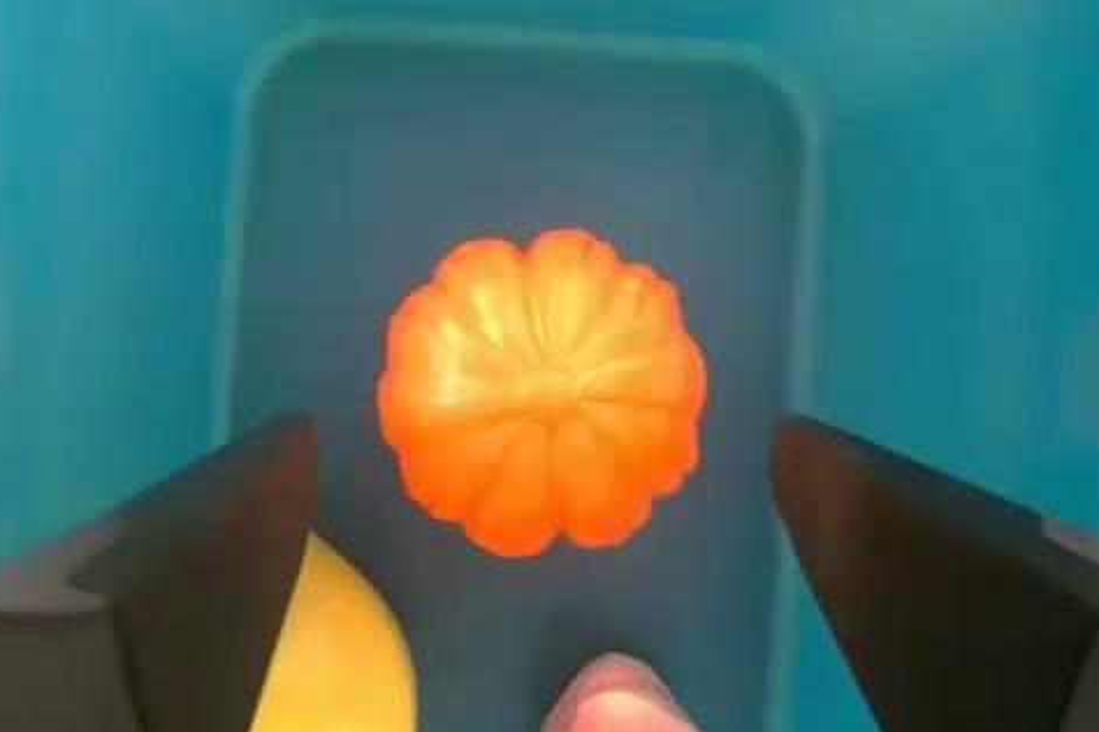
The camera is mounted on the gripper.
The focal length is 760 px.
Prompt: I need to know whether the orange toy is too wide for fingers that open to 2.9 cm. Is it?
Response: yes

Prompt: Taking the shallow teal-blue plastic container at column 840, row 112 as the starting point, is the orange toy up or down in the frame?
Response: down

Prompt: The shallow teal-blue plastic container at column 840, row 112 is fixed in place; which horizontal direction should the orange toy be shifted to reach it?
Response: right

